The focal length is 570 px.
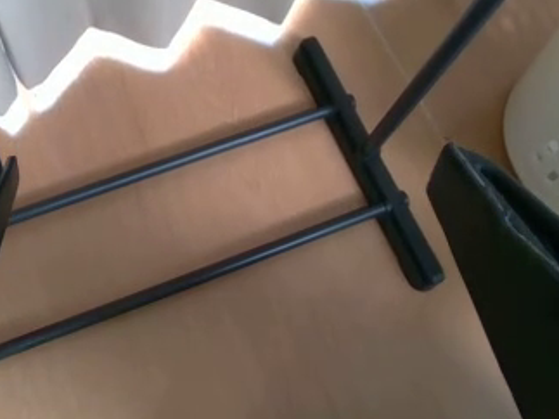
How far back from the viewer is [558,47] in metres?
0.785

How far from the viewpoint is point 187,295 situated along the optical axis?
0.748 m

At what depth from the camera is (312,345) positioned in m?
0.759

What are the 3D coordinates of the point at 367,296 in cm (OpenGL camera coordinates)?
(11.5, -11.7, -79.6)

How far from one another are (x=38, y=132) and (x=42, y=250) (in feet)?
0.595

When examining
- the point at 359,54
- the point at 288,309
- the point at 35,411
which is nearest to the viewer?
the point at 35,411

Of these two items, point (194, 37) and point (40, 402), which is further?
point (194, 37)

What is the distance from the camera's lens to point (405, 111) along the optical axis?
71.3 centimetres

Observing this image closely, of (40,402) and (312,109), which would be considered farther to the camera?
(312,109)

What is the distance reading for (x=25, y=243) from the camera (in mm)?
728

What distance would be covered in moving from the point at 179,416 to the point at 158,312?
13.1cm

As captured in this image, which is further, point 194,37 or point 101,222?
point 194,37

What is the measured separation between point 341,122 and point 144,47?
1.035 ft

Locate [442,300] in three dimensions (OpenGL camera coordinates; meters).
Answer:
(0.215, -0.122, -0.815)

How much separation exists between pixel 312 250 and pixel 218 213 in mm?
138

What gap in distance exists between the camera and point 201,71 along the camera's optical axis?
872mm

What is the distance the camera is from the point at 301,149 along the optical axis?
2.809 ft

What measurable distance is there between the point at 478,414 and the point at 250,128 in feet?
1.586

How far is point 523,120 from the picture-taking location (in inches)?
33.87

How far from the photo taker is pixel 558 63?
77.6 centimetres

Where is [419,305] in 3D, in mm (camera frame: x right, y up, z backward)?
(184, -129, -805)

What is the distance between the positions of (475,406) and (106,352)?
47.3 cm

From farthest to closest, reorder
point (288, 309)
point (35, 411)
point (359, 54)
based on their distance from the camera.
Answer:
point (359, 54), point (288, 309), point (35, 411)
